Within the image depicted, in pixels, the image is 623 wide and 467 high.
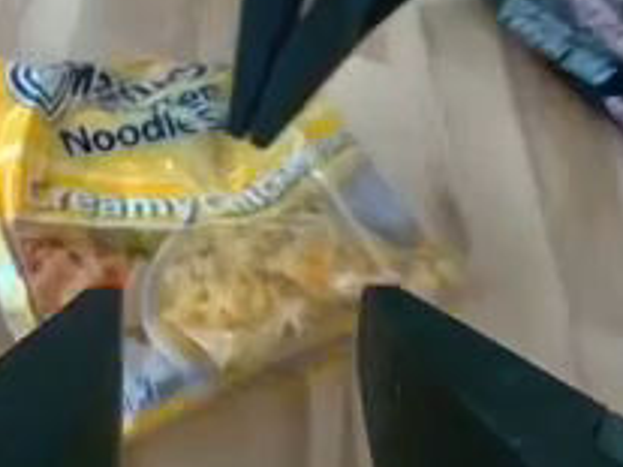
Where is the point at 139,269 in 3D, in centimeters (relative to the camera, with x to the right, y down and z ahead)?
(-4.1, 0.8, 22.9)

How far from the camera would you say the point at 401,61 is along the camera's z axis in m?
0.393

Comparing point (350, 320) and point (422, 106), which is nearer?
point (350, 320)

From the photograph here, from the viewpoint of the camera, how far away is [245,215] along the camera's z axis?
0.815 ft

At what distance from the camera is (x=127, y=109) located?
0.255m

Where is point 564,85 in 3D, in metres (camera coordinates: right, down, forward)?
(0.106, -0.064, 0.432)

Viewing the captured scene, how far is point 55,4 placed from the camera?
1.066ft

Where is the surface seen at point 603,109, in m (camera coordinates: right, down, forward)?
(0.121, -0.053, 0.430)

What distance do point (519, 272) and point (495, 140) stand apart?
0.066m

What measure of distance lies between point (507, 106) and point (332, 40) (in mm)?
184

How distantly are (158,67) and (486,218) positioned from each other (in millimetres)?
136

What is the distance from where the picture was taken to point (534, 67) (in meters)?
0.431

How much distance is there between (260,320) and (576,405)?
0.154 metres

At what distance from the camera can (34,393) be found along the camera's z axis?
75 millimetres

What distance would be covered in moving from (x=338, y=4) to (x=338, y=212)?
0.058m

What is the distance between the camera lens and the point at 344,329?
0.251 meters

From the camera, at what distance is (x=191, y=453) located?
24.2cm

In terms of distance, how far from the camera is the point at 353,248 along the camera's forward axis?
0.847ft

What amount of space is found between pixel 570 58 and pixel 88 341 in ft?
1.202
